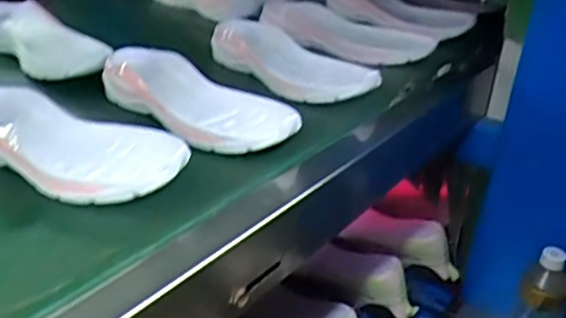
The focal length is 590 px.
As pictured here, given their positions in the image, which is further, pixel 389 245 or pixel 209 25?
pixel 389 245

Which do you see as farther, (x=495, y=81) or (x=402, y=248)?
(x=402, y=248)

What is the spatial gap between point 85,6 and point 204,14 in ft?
1.38

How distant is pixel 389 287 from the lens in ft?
2.82

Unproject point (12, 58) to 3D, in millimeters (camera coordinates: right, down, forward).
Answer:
(-352, -130, 772)

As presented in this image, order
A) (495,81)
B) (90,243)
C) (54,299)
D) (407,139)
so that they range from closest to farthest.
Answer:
(54,299)
(90,243)
(495,81)
(407,139)

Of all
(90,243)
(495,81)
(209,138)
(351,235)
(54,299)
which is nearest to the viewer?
(54,299)

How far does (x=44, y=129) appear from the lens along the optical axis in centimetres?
55.9

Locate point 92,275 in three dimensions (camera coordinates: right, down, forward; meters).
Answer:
(-0.136, 0.083, 0.423)

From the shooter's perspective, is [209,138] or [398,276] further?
[398,276]

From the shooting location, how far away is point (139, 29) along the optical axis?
103.8cm

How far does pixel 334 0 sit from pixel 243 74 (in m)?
0.25

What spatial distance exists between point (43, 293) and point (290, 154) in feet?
0.82

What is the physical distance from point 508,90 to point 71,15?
2.978ft

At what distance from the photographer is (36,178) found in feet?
1.63

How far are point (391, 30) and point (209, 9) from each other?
0.980ft

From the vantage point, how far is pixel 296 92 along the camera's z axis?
2.111 ft

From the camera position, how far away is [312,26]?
0.80m

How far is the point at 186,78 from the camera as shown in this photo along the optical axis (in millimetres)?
638

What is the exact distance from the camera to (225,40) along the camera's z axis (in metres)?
0.72

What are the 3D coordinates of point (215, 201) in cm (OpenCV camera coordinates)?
(-5.6, 3.6, 49.5)

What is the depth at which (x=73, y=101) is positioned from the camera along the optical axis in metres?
0.68

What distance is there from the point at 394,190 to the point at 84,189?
0.56 meters
